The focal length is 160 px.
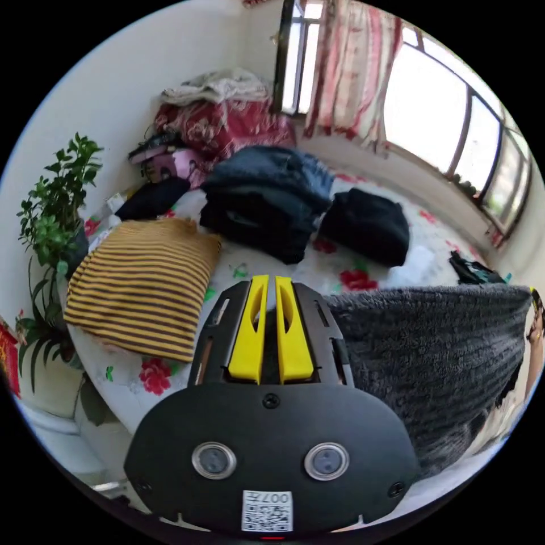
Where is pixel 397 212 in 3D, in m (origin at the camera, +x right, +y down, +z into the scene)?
(0.466, -0.247, 0.477)

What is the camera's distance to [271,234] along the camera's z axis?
1.758ft

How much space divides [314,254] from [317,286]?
13.8cm

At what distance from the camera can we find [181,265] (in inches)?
13.58

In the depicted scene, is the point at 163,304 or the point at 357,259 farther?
the point at 357,259

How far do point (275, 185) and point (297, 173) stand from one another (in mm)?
84

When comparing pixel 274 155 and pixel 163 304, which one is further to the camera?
pixel 274 155

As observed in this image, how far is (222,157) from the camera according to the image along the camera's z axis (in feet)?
2.69

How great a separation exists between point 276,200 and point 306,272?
241 millimetres

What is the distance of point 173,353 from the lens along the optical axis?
261 mm

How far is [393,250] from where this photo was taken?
0.45m

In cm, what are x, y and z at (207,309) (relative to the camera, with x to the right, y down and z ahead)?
(-17.9, 8.5, 39.5)

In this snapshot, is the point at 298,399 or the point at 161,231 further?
the point at 161,231

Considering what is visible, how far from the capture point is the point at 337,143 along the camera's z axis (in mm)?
1358

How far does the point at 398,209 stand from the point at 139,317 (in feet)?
2.86

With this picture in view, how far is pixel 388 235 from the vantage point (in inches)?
17.27

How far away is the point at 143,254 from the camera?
310 millimetres
